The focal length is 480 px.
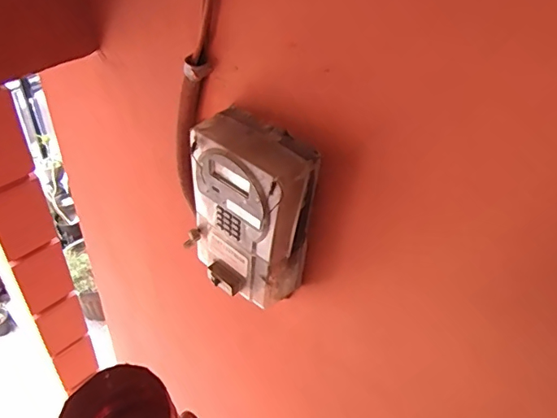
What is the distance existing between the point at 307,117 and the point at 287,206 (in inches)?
3.56

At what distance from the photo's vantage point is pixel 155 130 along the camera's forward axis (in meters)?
0.906

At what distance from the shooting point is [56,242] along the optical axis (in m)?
1.763

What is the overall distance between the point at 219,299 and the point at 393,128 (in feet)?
2.660

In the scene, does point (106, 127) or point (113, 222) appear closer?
point (106, 127)

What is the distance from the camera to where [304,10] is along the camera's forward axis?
1.328 ft

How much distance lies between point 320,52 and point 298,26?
0.097 feet

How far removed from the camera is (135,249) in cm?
108.2

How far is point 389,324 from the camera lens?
0.593 metres

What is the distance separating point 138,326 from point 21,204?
29.62 inches

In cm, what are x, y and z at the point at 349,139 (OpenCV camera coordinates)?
(6.5, -6.5, 44.7)

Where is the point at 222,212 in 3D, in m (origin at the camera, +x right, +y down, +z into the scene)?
(-0.062, 0.004, 0.524)

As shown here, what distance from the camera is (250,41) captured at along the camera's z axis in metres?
0.459

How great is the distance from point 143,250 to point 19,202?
0.777m

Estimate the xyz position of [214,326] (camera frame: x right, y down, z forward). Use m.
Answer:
(-0.157, 0.287, 1.154)

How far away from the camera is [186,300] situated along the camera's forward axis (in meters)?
1.150

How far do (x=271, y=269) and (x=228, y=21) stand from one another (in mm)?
265

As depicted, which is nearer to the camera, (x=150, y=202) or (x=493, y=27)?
(x=493, y=27)

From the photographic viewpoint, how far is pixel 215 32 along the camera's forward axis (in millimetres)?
488

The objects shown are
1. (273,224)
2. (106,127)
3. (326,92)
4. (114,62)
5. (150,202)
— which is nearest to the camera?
(326,92)

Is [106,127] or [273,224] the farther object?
[106,127]

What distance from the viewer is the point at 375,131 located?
429 mm

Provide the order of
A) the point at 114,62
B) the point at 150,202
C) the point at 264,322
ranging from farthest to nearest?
the point at 264,322 > the point at 150,202 > the point at 114,62
